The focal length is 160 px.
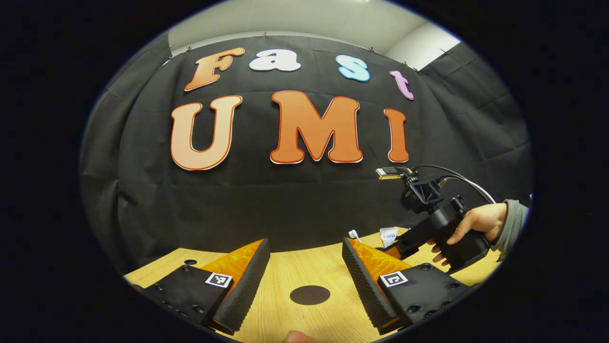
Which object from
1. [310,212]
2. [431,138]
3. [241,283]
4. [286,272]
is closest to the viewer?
[241,283]

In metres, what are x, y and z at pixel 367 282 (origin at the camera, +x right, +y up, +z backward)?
(0.039, -0.074, -0.065)

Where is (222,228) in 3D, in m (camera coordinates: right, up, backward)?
(-0.315, -0.235, -0.495)

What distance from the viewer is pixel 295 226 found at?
57.2 cm

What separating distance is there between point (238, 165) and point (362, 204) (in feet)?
1.81

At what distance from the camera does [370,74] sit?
65.6cm

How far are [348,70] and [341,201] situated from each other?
781 millimetres

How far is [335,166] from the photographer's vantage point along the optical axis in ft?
1.96

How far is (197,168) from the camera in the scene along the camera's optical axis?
1.496ft

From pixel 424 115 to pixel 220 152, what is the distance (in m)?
1.30

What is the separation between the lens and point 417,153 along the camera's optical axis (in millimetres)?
747

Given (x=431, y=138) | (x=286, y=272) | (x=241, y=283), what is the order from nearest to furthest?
1. (x=241, y=283)
2. (x=286, y=272)
3. (x=431, y=138)

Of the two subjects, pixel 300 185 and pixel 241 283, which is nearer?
pixel 241 283

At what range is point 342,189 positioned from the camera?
24.08 inches

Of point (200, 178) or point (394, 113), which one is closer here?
point (200, 178)

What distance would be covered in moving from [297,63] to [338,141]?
49.1cm

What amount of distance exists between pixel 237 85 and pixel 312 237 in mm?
796

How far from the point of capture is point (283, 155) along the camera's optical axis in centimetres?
53.9

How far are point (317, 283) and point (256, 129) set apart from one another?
643 mm

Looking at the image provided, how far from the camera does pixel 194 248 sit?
46.8 cm

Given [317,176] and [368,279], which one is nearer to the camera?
[368,279]

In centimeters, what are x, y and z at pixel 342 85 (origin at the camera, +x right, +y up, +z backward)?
(19.0, 49.9, -60.3)

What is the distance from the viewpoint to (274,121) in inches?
20.80
